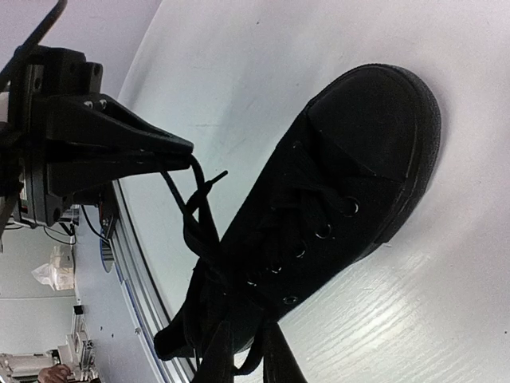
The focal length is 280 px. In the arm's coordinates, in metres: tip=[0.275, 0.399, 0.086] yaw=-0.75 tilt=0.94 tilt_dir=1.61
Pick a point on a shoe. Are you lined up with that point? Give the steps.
Shoe: at (343, 181)
Going straight down, the gripper lands at: (351, 287)
Error right in the picture ≈ 0.016 m (as if seen from straight overhead; perspective puts the point's pixel left of the landing spot)
Error up in the picture ≈ 0.058 m
Picture right, in the arm's axes = (cos(yaw), sin(yaw)) = (cos(-0.75), sin(-0.75)) = (0.732, -0.682)
Picture up, in the arm's axes = (-sin(yaw), cos(yaw)) = (0.682, 0.732)
Move = error right × picture right + error up × picture up = 0.016 × (0.732, -0.682) + 0.058 × (0.682, 0.732) = (0.051, 0.032) m
Target = tip + move = (0.275, 0.399) + (0.051, 0.032) = (0.326, 0.431) m
Length of the move = √(0.051² + 0.032²) = 0.060 m
Lined up (within 0.02 m)? 0.060 ≥ 0.02, so no
